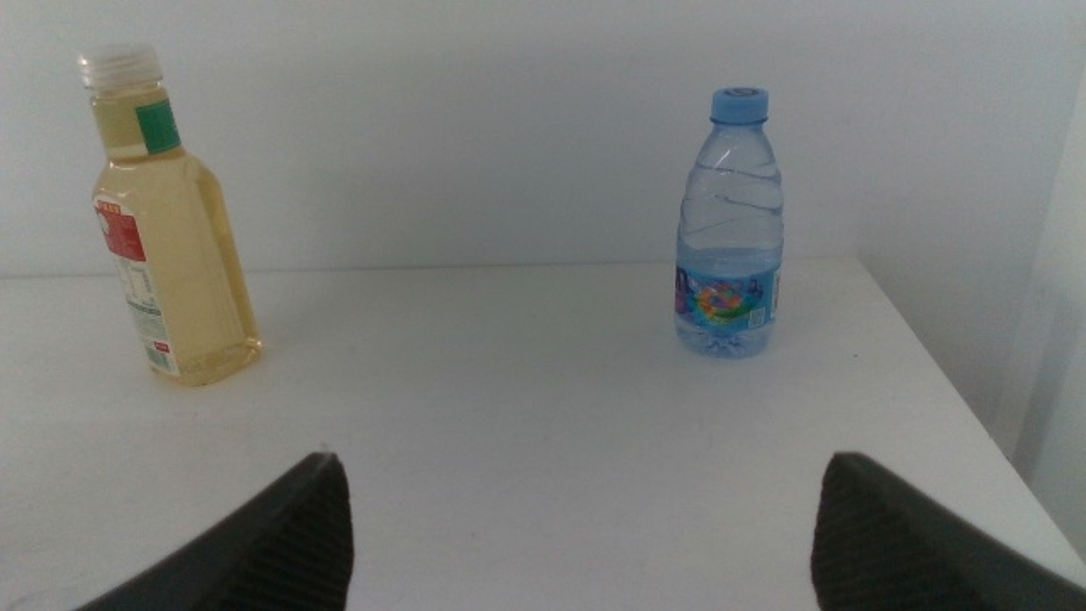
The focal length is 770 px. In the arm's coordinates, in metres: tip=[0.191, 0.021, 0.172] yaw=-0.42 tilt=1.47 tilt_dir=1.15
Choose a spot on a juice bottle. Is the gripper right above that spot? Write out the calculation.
Juice bottle: pixel (167, 228)
Spot straight below the gripper: below the picture
Gap right in the picture ~ -0.230 m
Gap up in the picture ~ 0.330 m
Picture right, in the arm's axes = (cos(yaw), sin(yaw)) = (cos(-0.42), sin(-0.42)) = (0.913, -0.408)
Picture up, in the arm's axes = (-sin(yaw), cos(yaw)) = (0.408, 0.913)
Move = gap right * picture right + gap up * picture up = -0.230 * (0.913, -0.408) + 0.330 * (0.408, 0.913) = (-0.075, 0.395) m
Target = tip + move = (0.191, 0.021) + (-0.075, 0.395) = (0.116, 0.416) m
Distance to move = sqrt((-0.075)**2 + 0.395**2) = 0.402 m
Lined up (within 0.02 m)? 0.402 >= 0.02, so no
